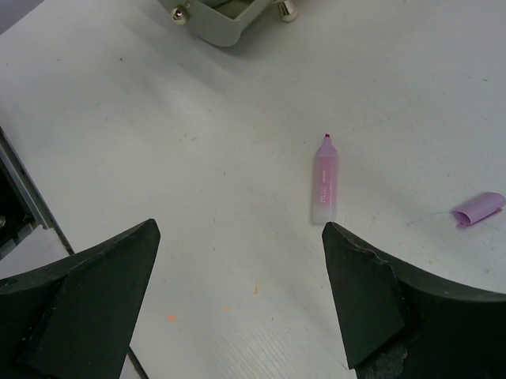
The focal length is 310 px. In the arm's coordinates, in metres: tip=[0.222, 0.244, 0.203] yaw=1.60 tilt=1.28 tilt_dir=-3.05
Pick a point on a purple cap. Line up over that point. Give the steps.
Purple cap: at (478, 209)
Spot straight below the gripper: (284, 276)
Error right in the picture ≈ 0.185 m
Error up in the picture ≈ 0.053 m
Picture right, in the arm's axes = (cos(yaw), sin(yaw)) = (cos(1.60), sin(1.60)) = (-0.029, 1.000)
Picture up, in the arm's axes = (-sin(yaw), cos(yaw)) = (-1.000, -0.029)
Move = error right * picture right + error up * picture up = 0.185 * (-0.029, 1.000) + 0.053 * (-1.000, -0.029) = (-0.058, 0.183) m
Goal = tip + move = (0.222, 0.244) + (-0.058, 0.183) = (0.164, 0.427) m
Distance to move = sqrt((-0.058)^2 + 0.183^2) = 0.192 m
Lined up before moving (within 0.02 m)? 0.192 >= 0.02, so no
